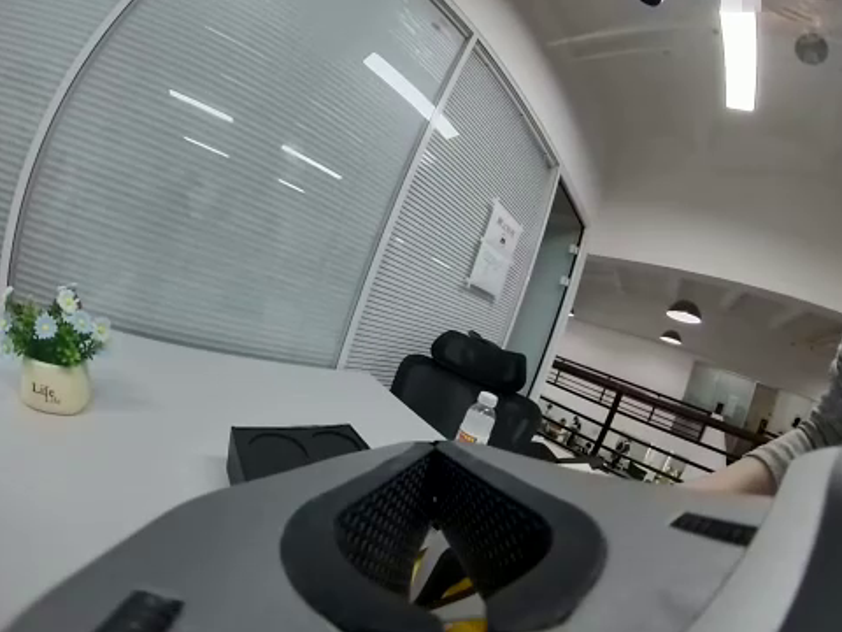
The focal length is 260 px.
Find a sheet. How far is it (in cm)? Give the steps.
Pixel: (488, 251)
Endpoints: (483, 292), (509, 213)
Size in pixels = sqrt((509 - 483)**2 + (292 - 213)**2) = 83 px
Real size ~ 48.4 cm
Depth = focal length * real size / size in pixels = 260 * 48.4 / 83 = 151.6 cm
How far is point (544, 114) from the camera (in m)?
1.485
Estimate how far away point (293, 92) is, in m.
0.633
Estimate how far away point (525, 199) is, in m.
1.571
